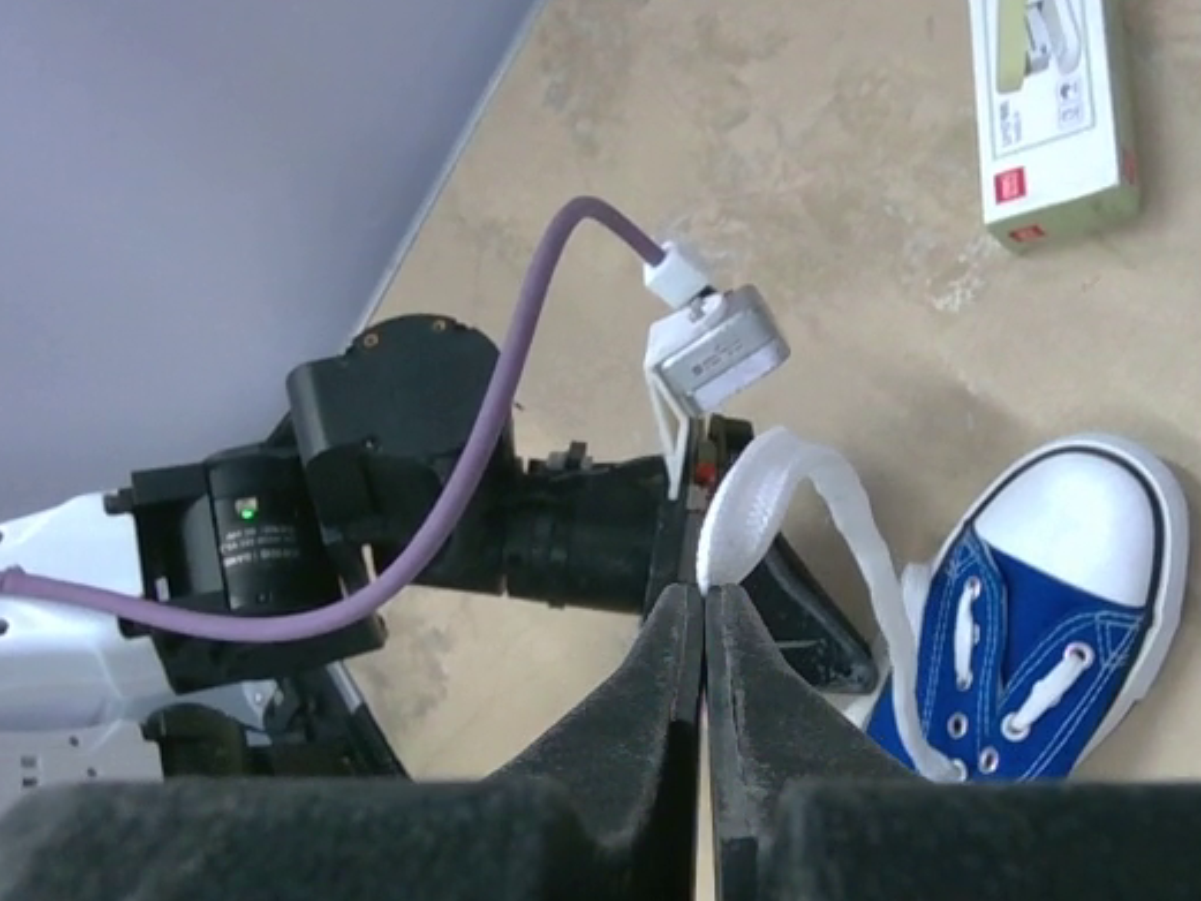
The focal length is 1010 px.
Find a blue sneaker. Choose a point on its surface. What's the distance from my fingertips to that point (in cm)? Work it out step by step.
Where the fingertips would meet: at (703, 601), depth ≈ 15.0 cm
Blue sneaker: at (1045, 597), depth ≈ 35.9 cm
Ahead = object depth - fingertip depth = 35.9 - 15.0 = 20.9 cm
Right of the fingertips ≈ 12.0 cm
Down from the fingertips ≈ 2.0 cm
Straight-line distance = √(ahead² + right² + down²) = √(20.9² + 12.0² + 2.0²) = 24.2 cm
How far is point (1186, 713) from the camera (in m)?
0.364
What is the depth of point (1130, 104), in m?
0.407
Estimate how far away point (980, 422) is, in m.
0.427
